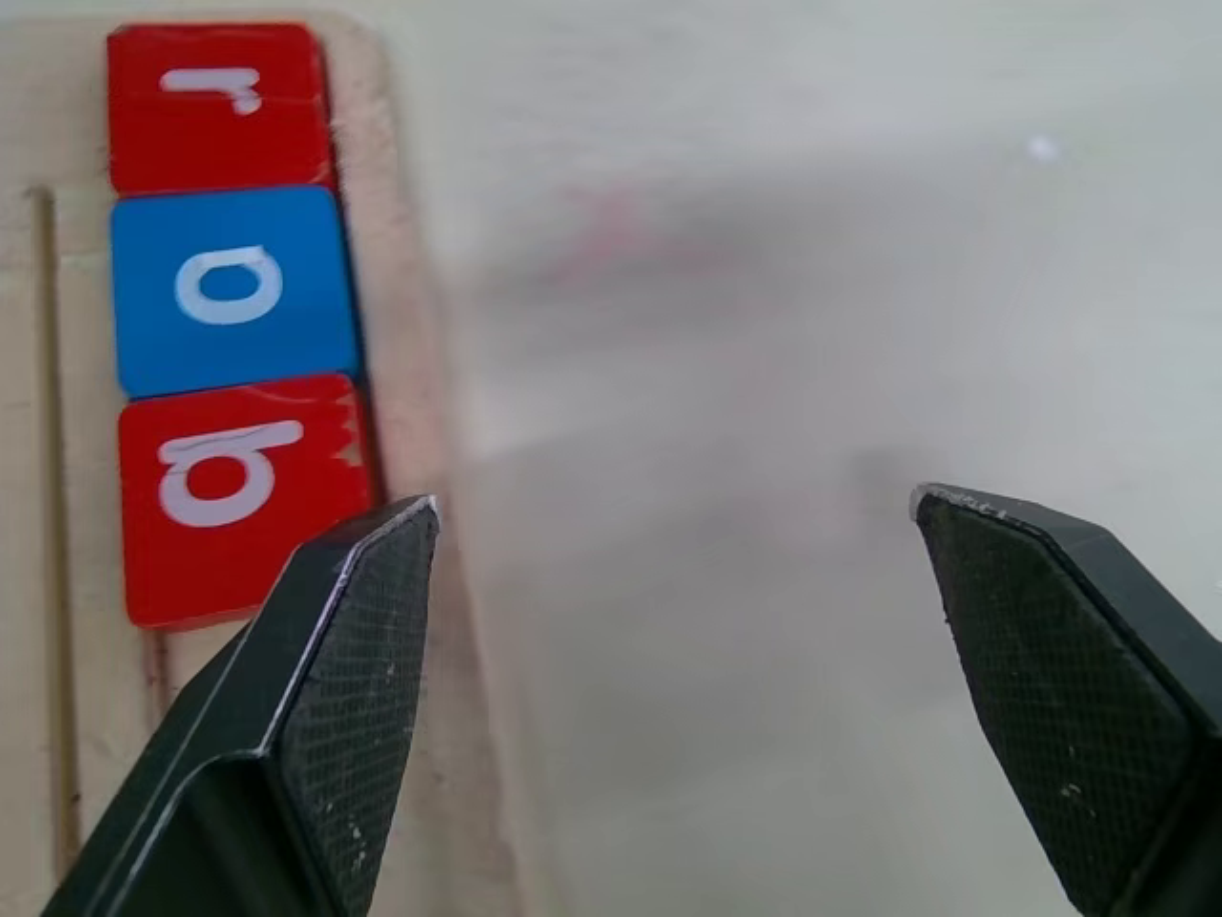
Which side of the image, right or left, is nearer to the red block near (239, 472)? Left.
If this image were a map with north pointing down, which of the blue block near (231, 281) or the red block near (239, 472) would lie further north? The red block.
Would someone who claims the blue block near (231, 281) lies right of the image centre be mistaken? Yes.
